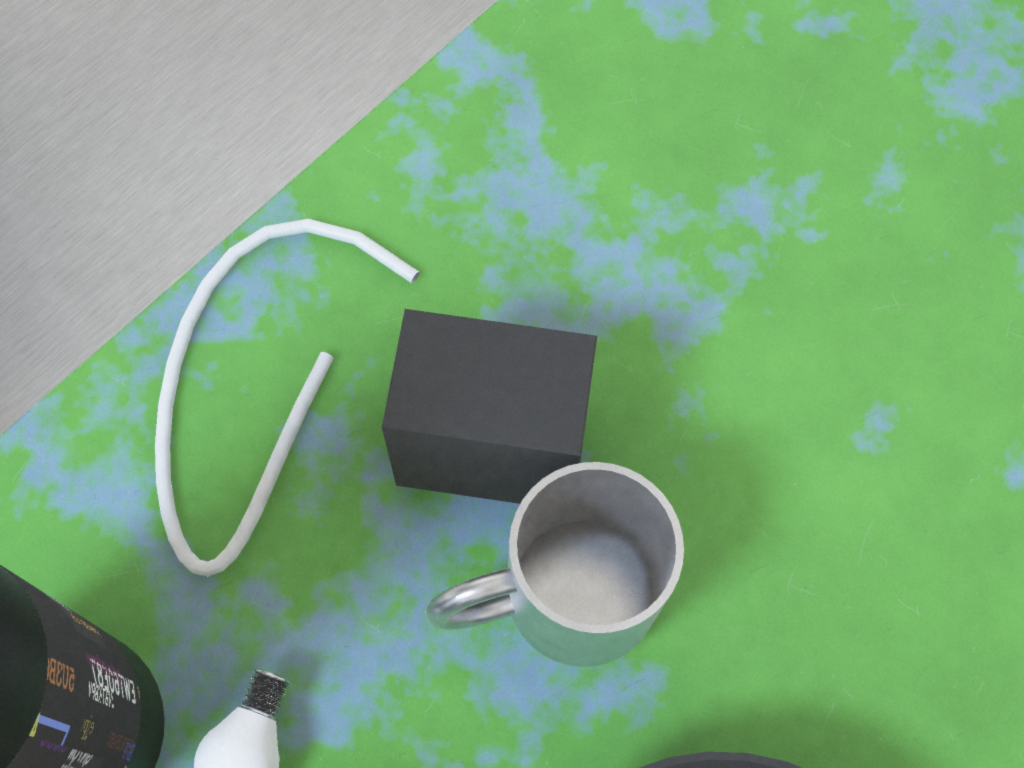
<question>At what distance from the camera does the bulb located at (247, 729) appear? Reply in plain English.</question>
<answer>Around 52.2 centimetres.</answer>
<question>Between the mug located at (578, 567) and the point at (591, 627), what's closest to the camera? Reply in plain English.</question>
<answer>Pretty sure it's the point at (591, 627).</answer>
<question>Which is farther away in this picture, the point at (913, 331) or the point at (589, 481)? Reply in plain English.</question>
<answer>It's the point at (913, 331).</answer>
<question>Which of the two, the box located at (485, 404) or the point at (344, 123), is further from the camera? Reply in plain English.</question>
<answer>The point at (344, 123), I'd say.</answer>
<question>The point at (474, 403) — depth? Reply in plain English.</question>
<answer>Maybe 51.6 centimetres.</answer>
